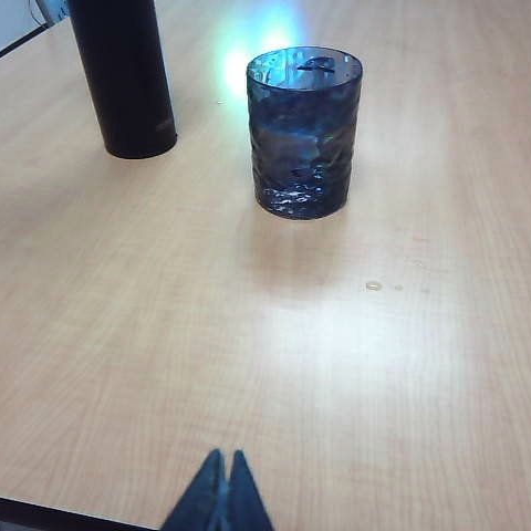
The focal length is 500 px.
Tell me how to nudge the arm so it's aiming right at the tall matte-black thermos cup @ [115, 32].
Left: 0.112 m; up: 0.032 m

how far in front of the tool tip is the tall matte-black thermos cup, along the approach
Approximately 0.345 m

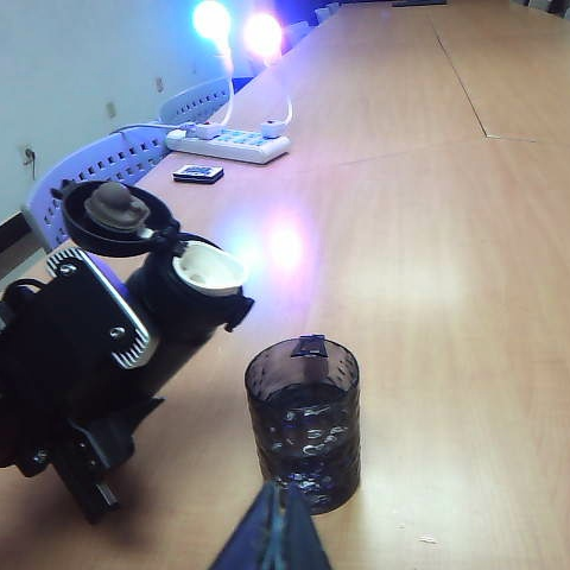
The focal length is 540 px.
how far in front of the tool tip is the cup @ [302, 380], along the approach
Approximately 0.242 m

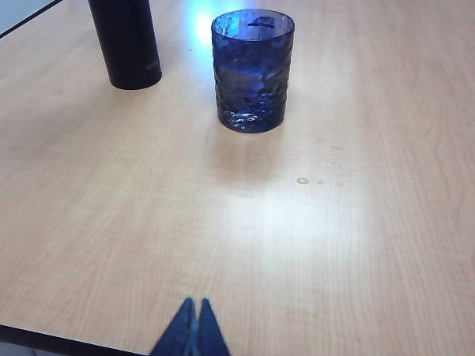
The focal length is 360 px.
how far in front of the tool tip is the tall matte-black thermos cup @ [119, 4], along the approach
Approximately 0.345 m

